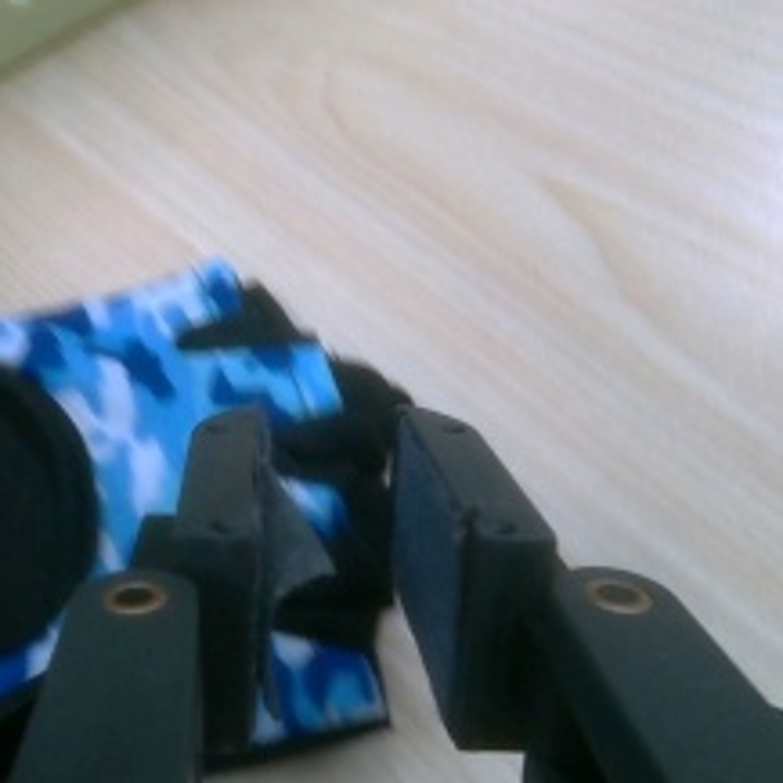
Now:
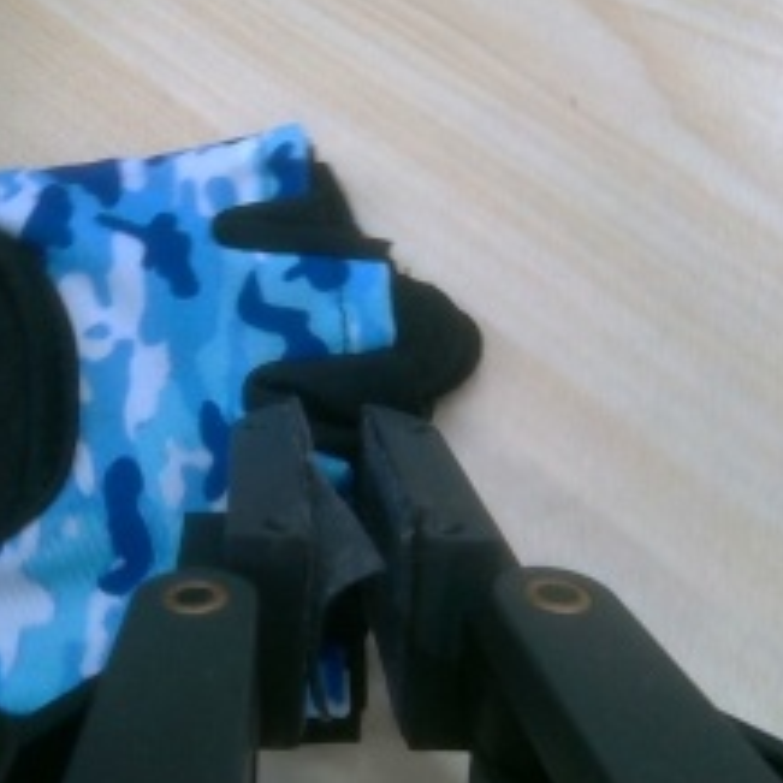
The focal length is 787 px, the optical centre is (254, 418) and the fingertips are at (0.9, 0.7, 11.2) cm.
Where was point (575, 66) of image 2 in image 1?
[538, 241]
